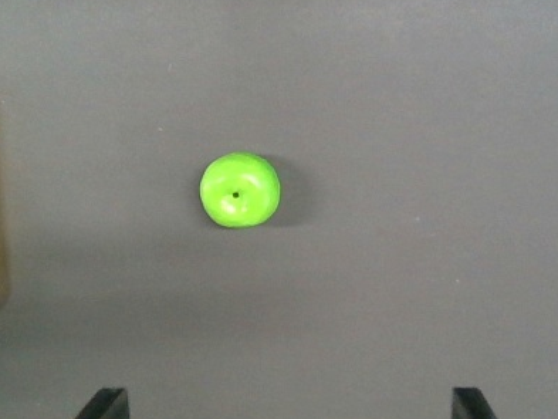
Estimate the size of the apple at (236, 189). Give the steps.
Real span ≈ 7.6 cm
Edges: (200, 189), (279, 189)
Span in pixels = 279 - 200 = 79 px
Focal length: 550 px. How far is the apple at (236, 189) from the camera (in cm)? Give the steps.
Distance from the camera = focal length · real span / span in pixels = 550 · 7.6 / 79 = 52.9 cm
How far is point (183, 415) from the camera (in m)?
0.665
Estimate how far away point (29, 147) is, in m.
0.583
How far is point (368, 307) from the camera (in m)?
0.630
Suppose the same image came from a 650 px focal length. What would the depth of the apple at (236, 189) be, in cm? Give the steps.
Distance from the camera = focal length · real span / span in pixels = 650 · 7.6 / 79 = 62.5 cm
